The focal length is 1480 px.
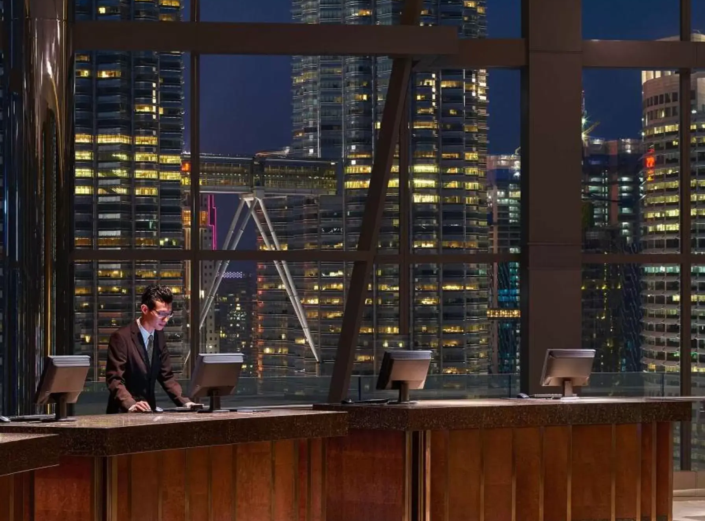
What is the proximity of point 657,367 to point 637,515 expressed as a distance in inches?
144

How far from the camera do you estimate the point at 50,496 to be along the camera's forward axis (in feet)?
24.8

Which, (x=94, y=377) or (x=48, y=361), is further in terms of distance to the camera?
(x=94, y=377)

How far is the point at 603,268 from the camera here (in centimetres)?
1354

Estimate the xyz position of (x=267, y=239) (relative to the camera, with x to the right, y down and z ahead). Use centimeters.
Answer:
(-75, -19, 1322)

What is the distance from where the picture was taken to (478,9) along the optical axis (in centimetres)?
1375

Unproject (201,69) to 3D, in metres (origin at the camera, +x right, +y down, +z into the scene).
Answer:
(-1.31, -1.66, 12.90)

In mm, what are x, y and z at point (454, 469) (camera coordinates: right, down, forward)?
(662, 1359, 9636)

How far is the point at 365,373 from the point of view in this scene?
13.3 metres

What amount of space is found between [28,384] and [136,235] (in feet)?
8.29

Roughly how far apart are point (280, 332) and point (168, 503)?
5.59 meters

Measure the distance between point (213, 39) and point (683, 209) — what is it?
455 cm

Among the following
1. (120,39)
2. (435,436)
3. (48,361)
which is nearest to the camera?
(48,361)

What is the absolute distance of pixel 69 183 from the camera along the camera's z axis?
1102 centimetres

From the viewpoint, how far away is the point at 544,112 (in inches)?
513

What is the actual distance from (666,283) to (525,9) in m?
2.85

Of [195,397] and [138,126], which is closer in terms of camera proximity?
[195,397]

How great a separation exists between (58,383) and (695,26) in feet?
26.4

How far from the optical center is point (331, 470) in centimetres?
977

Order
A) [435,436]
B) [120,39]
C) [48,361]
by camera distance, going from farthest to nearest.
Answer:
[120,39] > [435,436] > [48,361]

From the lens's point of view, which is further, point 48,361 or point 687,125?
point 687,125

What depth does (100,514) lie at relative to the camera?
748 centimetres

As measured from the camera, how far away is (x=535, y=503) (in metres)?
9.92
